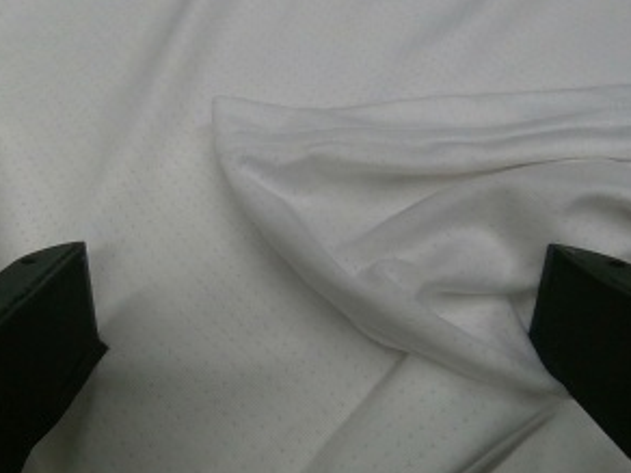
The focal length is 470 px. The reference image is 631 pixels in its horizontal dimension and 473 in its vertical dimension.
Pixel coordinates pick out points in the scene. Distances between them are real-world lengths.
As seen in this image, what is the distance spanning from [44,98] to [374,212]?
0.10m

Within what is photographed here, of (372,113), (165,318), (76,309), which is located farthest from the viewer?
(372,113)

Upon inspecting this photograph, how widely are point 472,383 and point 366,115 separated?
7.7 centimetres

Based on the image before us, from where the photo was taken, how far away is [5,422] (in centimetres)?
6.0

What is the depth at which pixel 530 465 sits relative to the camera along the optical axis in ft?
0.29

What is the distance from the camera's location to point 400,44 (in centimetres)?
14.8

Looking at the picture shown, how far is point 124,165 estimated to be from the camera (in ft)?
0.38

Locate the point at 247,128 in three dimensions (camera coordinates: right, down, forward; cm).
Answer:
(-1.9, -2.9, 12.6)

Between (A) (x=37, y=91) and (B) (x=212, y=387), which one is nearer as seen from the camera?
(B) (x=212, y=387)

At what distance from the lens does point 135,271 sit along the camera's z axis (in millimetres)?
106

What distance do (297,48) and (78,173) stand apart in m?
0.07

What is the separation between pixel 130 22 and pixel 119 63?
1.7cm

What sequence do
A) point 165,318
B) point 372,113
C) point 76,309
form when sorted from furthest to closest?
1. point 372,113
2. point 165,318
3. point 76,309

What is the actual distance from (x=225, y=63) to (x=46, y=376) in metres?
0.10

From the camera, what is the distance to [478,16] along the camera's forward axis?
0.517 feet

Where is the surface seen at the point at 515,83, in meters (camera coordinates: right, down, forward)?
(0.060, -0.046, 0.148)

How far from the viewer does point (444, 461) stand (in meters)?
0.08

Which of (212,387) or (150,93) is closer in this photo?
(212,387)

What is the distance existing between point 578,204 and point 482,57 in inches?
2.59

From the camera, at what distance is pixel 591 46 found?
15.8 centimetres

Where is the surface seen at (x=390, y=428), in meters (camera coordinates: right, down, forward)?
(0.013, 0.035, 0.086)

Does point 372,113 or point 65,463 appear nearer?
point 65,463

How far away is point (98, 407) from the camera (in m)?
0.09
